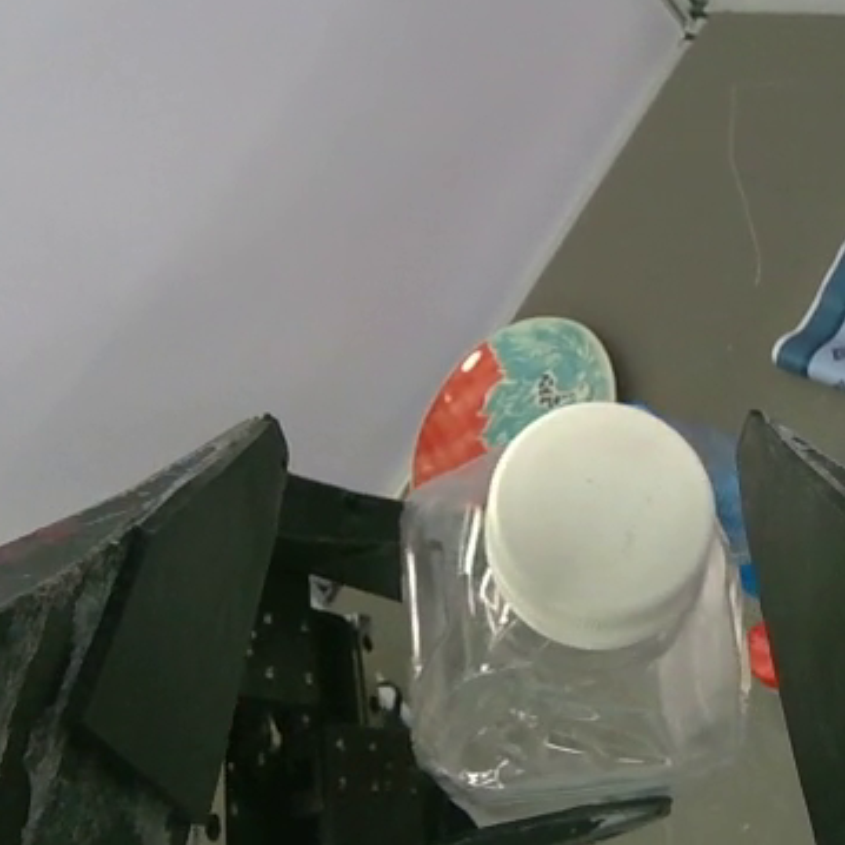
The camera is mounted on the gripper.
the white cap located at (603,521) sideways distance from gripper:
16 millimetres to the right
